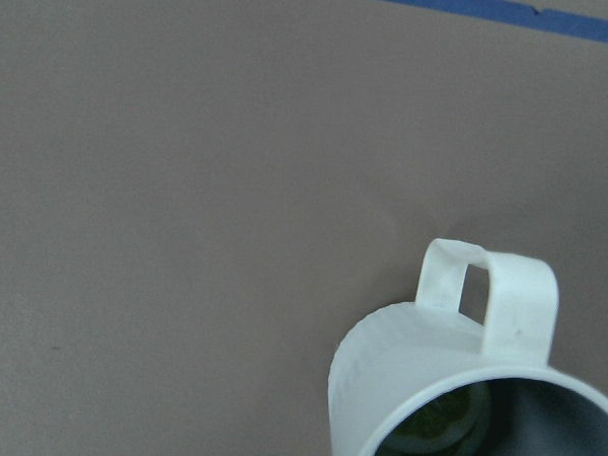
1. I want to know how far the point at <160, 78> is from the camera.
210 mm.
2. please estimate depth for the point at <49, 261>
213 mm.
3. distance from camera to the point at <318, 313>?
216 mm.
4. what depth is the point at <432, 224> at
214 mm.
